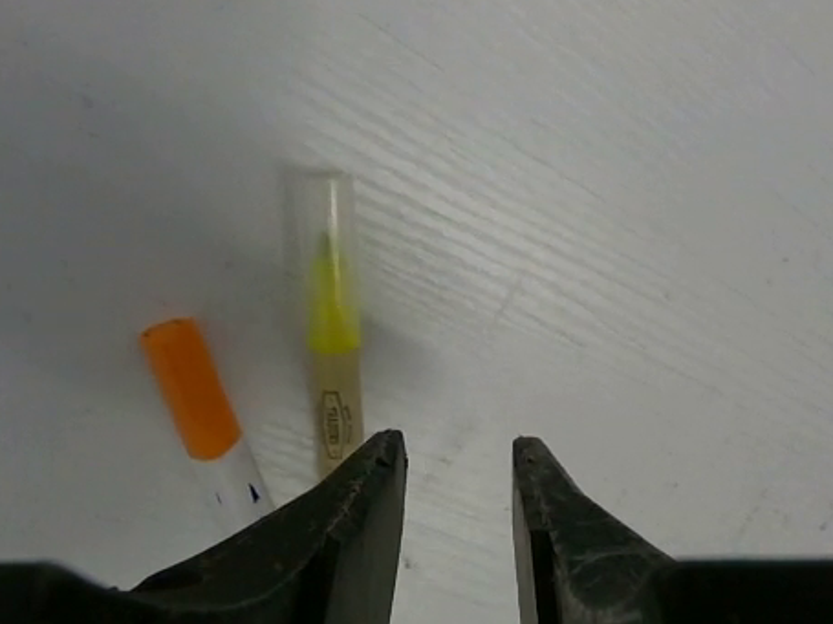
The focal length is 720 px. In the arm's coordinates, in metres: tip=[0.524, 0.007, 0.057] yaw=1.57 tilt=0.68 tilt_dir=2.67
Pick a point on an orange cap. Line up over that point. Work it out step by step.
Orange cap: at (176, 354)
Going straight down, the gripper lands at: (412, 398)
Error right in the image ≈ -0.053 m
Error up in the image ≈ 0.018 m
Image right, in the arm's axes = (cos(yaw), sin(yaw)) = (cos(1.57), sin(1.57)) = (0.001, 1.000)
Image up, in the arm's axes = (-sin(yaw), cos(yaw)) = (-1.000, 0.001)
Move = error right × image right + error up × image up = -0.053 × (0.001, 1.000) + 0.018 × (-1.000, 0.001) = (-0.018, -0.053) m
Goal = tip + move = (0.524, 0.007) + (-0.018, -0.053) = (0.506, -0.046) m
Distance to move = √((-0.018)² + (-0.053)²) = 0.056 m
Lined up to begin with (within 0.02 m)? 0.056 ≥ 0.02, so no
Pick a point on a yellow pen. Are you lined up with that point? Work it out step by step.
Yellow pen: at (323, 194)
Going straight down, the gripper lands at: (412, 398)
Error right in the image ≈ -0.020 m
Error up in the image ≈ 0.051 m
Image right, in the arm's axes = (cos(yaw), sin(yaw)) = (cos(1.57), sin(1.57)) = (0.001, 1.000)
Image up, in the arm's axes = (-sin(yaw), cos(yaw)) = (-1.000, 0.001)
Move = error right × image right + error up × image up = -0.020 × (0.001, 1.000) + 0.051 × (-1.000, 0.001) = (-0.051, -0.020) m
Goal = tip + move = (0.524, 0.007) + (-0.051, -0.020) = (0.473, -0.013) m
Distance to move = √((-0.051)² + (-0.020)²) = 0.055 m
Lined up (within 0.02 m)? 0.055 ≥ 0.02, so no
